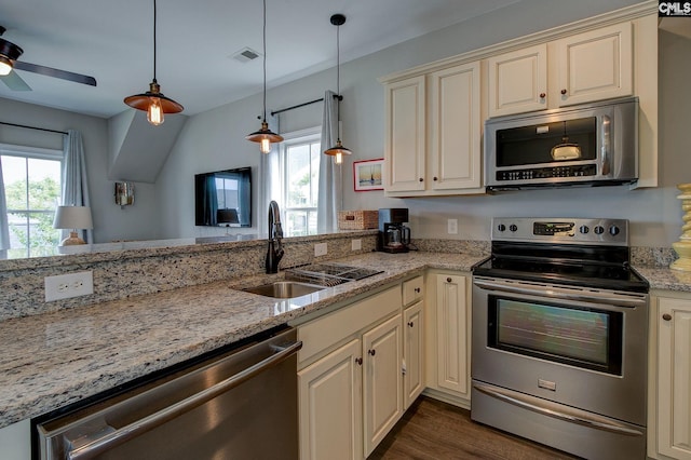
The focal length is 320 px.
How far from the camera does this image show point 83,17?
265 cm

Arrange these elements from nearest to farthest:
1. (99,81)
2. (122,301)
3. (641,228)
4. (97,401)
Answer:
1. (97,401)
2. (122,301)
3. (641,228)
4. (99,81)

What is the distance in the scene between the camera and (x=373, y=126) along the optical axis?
3.10 metres

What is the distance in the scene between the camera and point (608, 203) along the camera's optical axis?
207 centimetres

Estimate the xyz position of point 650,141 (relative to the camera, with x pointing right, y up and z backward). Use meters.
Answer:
(1.63, 0.47, -1.73)

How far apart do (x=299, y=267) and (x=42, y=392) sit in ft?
4.61

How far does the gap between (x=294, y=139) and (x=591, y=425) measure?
11.5 ft

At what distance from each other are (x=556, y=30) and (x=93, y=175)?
615 cm

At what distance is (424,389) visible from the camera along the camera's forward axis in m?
2.28

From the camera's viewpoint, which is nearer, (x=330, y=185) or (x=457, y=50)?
(x=457, y=50)

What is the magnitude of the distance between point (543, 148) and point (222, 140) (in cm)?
402

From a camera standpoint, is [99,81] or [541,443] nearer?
[541,443]

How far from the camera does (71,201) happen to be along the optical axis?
4793mm

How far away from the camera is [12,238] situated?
173 inches

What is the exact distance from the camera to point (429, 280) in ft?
7.11

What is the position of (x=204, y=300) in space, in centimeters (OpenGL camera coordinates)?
(-55, -28, -126)

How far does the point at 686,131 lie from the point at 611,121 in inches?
21.4

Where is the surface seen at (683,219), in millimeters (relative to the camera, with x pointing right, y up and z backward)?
(1857, 56, -1776)

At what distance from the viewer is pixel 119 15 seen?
2625 mm

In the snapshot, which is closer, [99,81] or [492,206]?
[492,206]

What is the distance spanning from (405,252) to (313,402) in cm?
162

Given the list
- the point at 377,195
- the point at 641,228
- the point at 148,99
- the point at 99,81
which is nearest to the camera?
the point at 148,99

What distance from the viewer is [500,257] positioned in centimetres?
229
